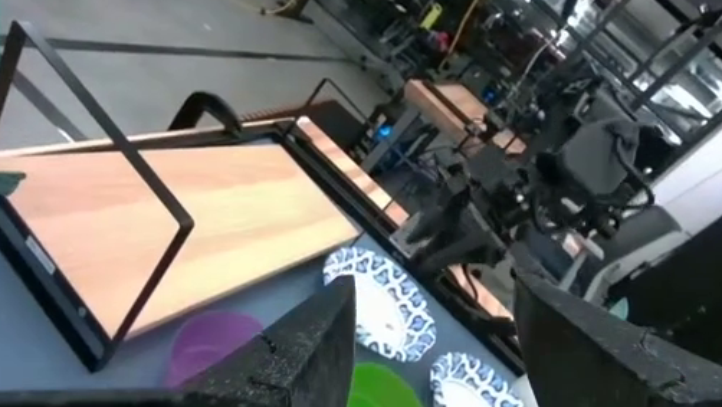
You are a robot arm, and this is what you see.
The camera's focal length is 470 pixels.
Prompt: How far away from the viewer does the spot at (206, 288) sit?
Response: ~0.463 m.

Prompt: How far away from the viewer does the spot at (137, 72) sit?
Response: ~2.491 m.

Prompt: How far away from the viewer does the spot at (39, 168) sit?
Response: ~0.436 m.

Prompt: How far away from the viewer does the spot at (676, 52) sit?
Response: ~3.377 m.

Prompt: How far away from the viewer does the spot at (400, 321) sit?
Response: ~0.661 m.

Prompt: How far away from the viewer does the spot at (714, 166) sit?
Response: ~2.931 m.

